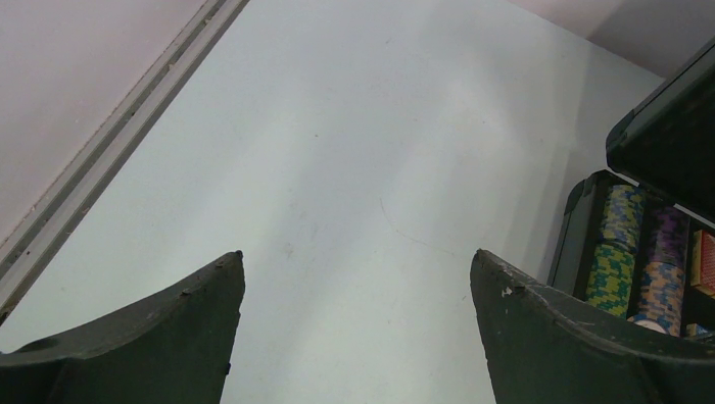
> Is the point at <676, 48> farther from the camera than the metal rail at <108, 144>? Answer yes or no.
Yes
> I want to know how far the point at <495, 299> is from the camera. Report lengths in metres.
0.120 m
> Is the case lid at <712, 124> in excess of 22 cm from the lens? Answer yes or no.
Yes
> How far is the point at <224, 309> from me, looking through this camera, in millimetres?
126 mm
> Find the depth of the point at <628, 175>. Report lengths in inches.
18.1 in
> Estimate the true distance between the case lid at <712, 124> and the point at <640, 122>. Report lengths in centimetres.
5.5 cm
